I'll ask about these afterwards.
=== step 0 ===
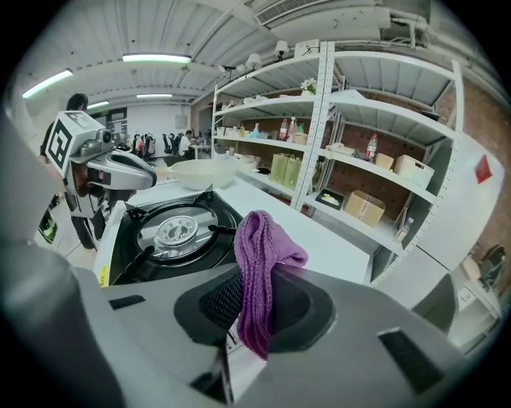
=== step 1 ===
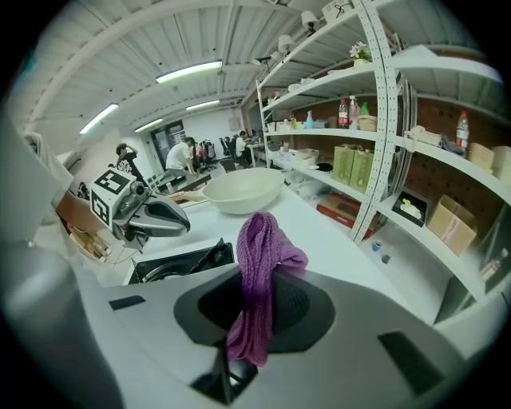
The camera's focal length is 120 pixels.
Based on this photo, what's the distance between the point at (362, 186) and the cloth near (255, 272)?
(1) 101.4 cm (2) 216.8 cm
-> 1
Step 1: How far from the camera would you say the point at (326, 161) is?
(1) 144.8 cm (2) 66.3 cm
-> 1
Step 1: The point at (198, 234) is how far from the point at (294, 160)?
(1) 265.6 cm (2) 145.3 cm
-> 2
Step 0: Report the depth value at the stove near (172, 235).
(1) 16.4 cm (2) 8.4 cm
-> 1
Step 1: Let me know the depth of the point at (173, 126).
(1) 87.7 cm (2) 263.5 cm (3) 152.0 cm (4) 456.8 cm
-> 4
